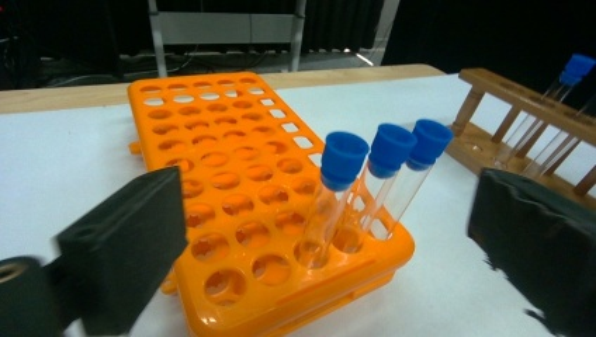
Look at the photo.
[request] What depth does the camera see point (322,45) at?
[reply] 234.4 cm
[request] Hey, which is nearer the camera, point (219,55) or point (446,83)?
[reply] point (446,83)
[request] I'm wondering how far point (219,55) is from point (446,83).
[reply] 187.5 cm
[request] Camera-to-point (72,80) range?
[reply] 156.7 cm
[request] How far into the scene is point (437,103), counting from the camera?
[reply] 44.4 cm
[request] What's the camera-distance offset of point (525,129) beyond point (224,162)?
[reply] 7.7 cm
